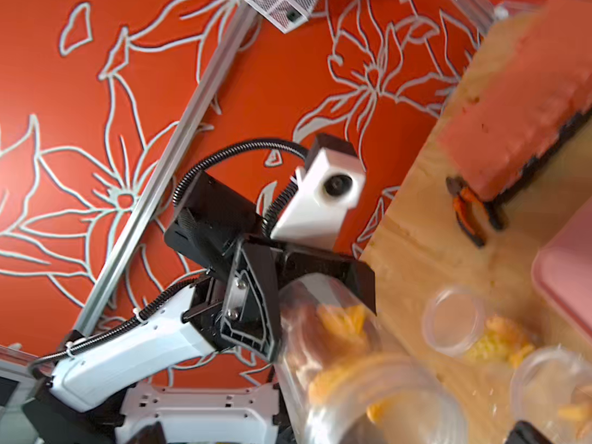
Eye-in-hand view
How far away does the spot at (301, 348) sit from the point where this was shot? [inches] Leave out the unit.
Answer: 7.1
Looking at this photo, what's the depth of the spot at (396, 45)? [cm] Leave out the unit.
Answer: 76.4
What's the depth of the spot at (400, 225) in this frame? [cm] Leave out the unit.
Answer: 71.3
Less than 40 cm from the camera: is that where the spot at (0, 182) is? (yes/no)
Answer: no
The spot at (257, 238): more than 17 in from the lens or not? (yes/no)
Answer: no
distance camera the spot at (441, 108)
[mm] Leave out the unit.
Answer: 816
